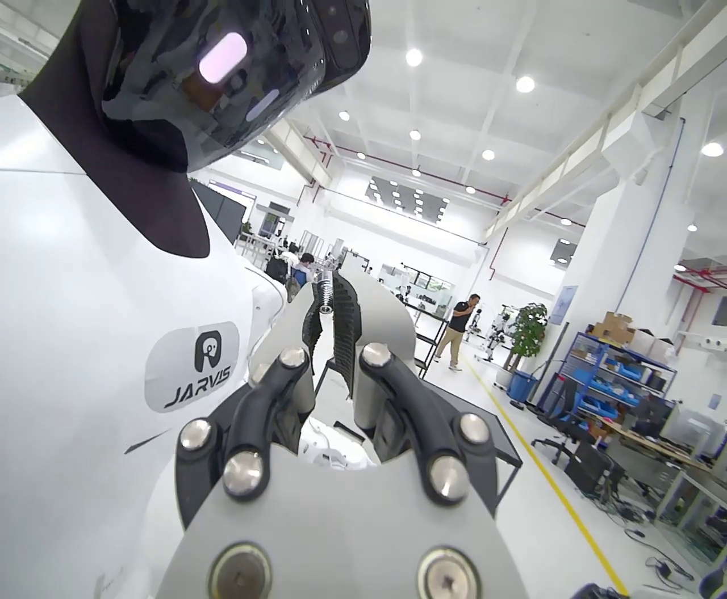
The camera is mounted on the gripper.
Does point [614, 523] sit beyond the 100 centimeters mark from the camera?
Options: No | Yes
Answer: Yes
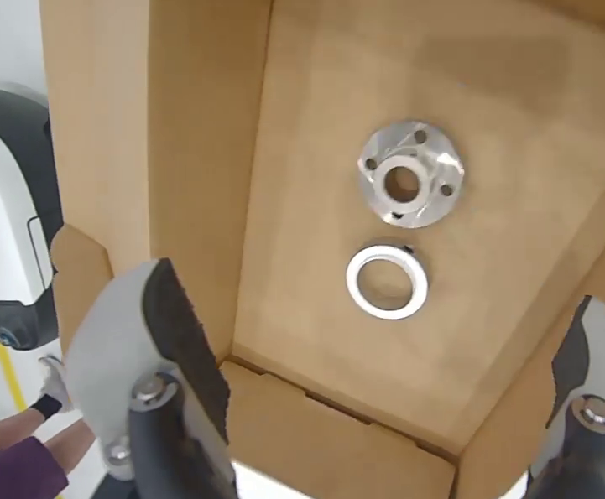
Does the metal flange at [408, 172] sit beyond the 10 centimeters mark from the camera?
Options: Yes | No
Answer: Yes
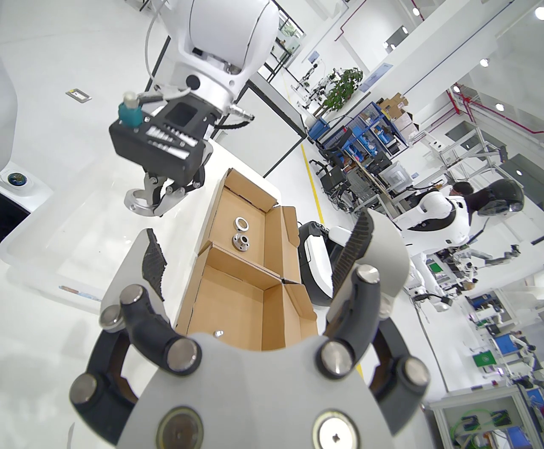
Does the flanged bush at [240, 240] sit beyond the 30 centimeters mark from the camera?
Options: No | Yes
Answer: Yes
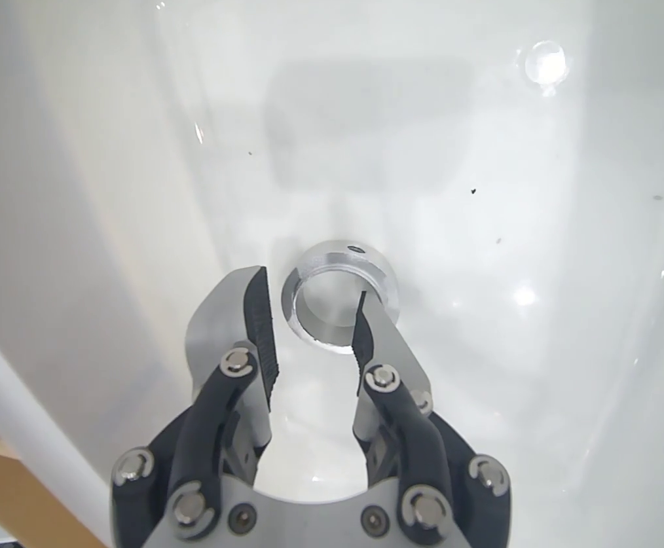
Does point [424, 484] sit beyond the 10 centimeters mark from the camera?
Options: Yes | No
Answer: No
